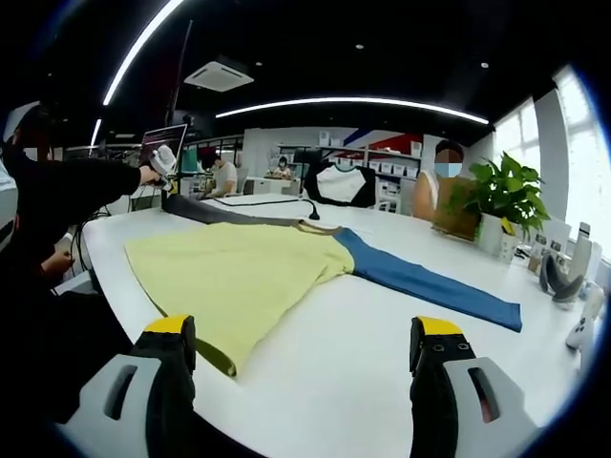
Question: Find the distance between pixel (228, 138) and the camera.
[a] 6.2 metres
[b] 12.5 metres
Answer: a

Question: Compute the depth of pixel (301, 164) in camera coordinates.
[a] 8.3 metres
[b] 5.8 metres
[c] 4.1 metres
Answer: c

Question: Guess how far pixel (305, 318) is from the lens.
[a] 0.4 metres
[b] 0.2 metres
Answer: b

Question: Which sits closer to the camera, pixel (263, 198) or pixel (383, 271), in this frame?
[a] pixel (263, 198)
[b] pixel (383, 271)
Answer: b

